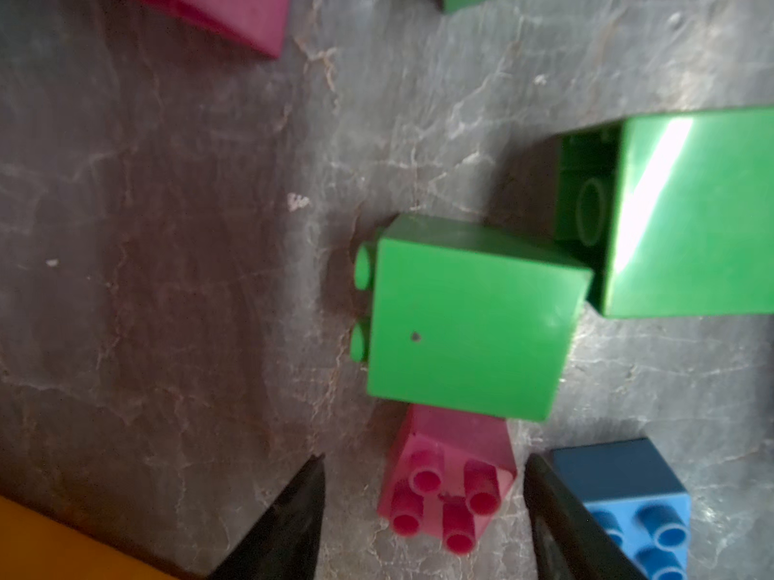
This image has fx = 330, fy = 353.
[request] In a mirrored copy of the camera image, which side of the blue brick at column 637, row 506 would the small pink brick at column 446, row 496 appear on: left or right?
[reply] right
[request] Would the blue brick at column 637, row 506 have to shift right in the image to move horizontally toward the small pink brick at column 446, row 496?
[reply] no
